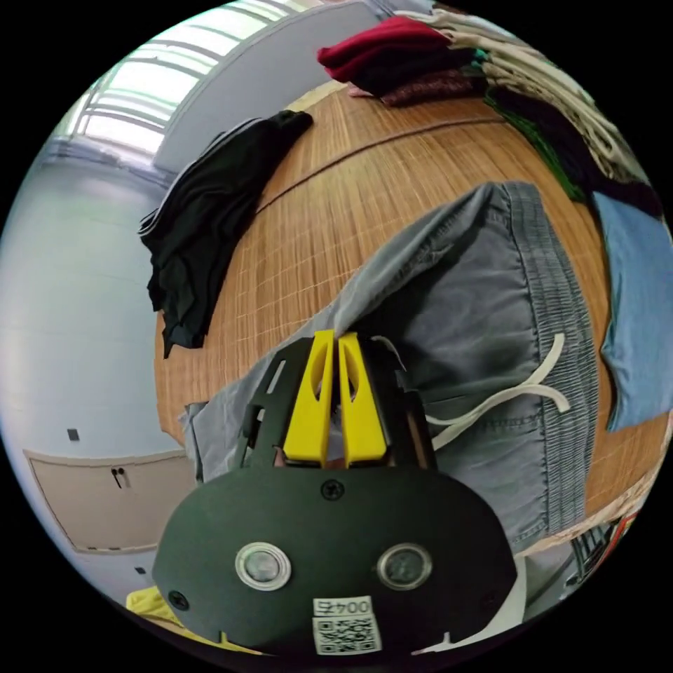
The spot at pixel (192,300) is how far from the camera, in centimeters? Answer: about 44.6 centimeters
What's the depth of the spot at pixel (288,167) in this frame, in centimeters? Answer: about 36.2 centimeters
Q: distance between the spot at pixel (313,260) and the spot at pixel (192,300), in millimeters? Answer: about 398 millimeters
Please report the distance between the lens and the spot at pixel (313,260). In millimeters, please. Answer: about 283 millimeters
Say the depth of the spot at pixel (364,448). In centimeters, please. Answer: about 6.1 centimeters
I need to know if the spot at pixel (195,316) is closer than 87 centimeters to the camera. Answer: yes
